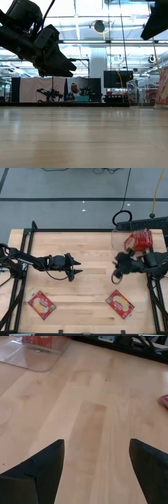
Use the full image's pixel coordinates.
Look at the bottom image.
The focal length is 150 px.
Q: Figure out whether pixel (165, 431) or pixel (19, 423) is nearer the camera. Answer in a sentence.
A: Of pixel (19, 423) and pixel (165, 431), the lower depth value goes to pixel (19, 423).
Q: Is pixel (5, 410) or pixel (107, 351) the nearer one? Answer in a sentence.
A: Looking at pixel (5, 410) and pixel (107, 351), what sits nearer the lens is pixel (5, 410).
Q: Checking: how far is pixel (19, 423) from pixel (165, 431)? Answer in a sentence.
A: As the crow flies, pixel (19, 423) to pixel (165, 431) is 25.4 cm.
